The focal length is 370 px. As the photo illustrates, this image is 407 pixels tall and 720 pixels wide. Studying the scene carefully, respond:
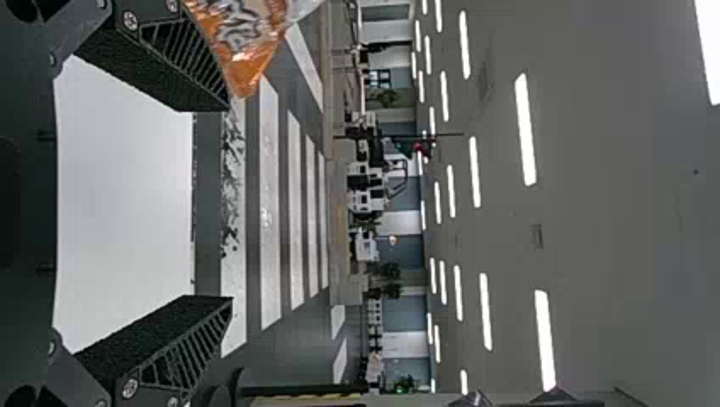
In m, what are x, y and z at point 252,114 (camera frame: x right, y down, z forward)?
(-0.941, -0.726, 3.052)

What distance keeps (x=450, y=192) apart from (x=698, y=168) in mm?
6996

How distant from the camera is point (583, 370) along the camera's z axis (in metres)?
3.149

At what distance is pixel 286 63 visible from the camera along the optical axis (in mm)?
4248

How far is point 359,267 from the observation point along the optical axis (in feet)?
33.027

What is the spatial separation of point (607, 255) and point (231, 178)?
110.63 inches

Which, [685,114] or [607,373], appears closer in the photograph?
[685,114]

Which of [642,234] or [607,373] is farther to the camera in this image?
[607,373]

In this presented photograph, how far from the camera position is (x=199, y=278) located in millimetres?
2061

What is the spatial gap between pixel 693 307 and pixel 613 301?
0.724 metres

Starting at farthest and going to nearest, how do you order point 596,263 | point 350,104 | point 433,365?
point 433,365 → point 350,104 → point 596,263

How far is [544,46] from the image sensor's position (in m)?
3.633

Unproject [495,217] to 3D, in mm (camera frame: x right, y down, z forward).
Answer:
(1961, 244, 5596)

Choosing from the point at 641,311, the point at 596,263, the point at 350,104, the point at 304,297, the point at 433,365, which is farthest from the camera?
the point at 433,365

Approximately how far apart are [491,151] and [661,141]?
11.344 feet

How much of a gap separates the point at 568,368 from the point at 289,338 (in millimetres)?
2707

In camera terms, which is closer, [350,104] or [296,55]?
[296,55]

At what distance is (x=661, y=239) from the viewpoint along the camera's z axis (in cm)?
219.3

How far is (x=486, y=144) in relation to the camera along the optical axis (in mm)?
5846

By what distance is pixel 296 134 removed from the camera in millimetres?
4571

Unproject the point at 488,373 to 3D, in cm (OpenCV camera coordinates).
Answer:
(212.1, 299.0, 635.8)

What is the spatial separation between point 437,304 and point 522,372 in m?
7.452

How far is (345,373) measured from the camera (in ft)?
26.107
